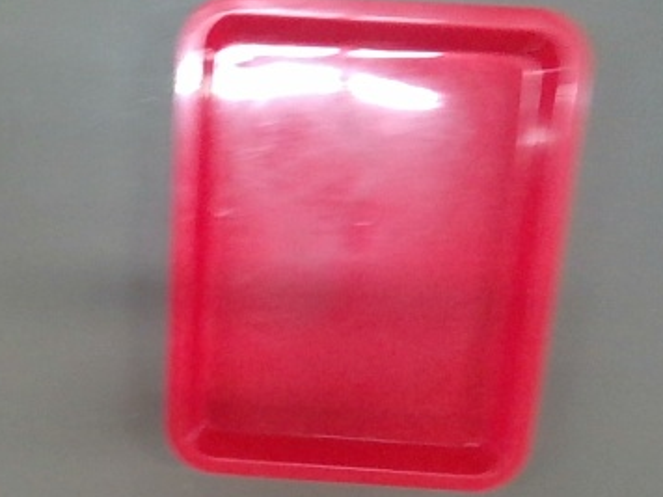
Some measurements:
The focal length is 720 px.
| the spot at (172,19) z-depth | 0.503 meters |
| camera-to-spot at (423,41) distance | 0.511 meters |
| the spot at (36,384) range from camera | 0.525 meters |
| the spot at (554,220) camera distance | 0.520 meters |
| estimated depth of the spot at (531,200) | 0.531 meters |
